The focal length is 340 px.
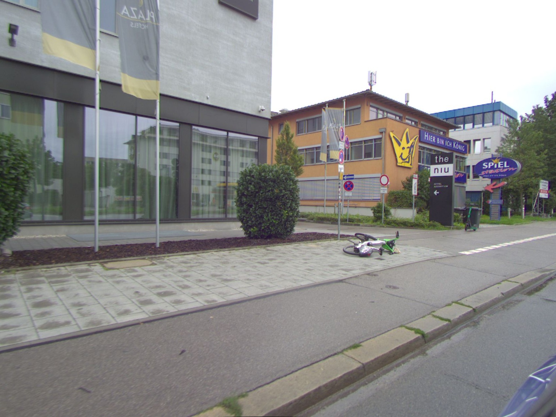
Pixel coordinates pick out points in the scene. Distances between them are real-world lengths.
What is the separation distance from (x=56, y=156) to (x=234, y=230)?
251 inches

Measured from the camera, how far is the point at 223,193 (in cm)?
1480

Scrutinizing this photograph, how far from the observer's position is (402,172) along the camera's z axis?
97.5 ft

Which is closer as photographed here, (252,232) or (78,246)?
(78,246)

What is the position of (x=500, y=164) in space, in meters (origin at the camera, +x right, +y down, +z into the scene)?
(15.37, -2.91, 24.56)

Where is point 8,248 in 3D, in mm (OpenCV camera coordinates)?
(-6065, 879, 7523)

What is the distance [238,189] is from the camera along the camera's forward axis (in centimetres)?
1041

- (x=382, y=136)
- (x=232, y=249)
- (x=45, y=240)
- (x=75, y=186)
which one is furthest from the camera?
(x=382, y=136)

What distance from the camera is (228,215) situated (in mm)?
14745

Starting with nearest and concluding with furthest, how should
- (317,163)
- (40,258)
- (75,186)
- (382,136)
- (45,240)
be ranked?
(40,258), (45,240), (75,186), (382,136), (317,163)

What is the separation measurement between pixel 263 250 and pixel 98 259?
3.48m

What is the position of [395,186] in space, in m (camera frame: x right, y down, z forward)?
(9.72, -1.74, 29.04)

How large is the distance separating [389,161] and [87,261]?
25859 mm

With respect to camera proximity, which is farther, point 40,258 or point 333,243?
point 333,243

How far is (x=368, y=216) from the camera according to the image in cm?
2112

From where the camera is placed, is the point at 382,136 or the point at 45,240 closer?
the point at 45,240

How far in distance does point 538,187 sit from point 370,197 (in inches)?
719

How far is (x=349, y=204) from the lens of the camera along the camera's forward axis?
30776mm

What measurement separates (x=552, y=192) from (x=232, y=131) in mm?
32934

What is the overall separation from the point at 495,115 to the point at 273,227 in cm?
5055

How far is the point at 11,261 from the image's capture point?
559cm

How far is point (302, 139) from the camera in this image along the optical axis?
34959mm

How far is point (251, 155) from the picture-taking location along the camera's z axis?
51.7ft
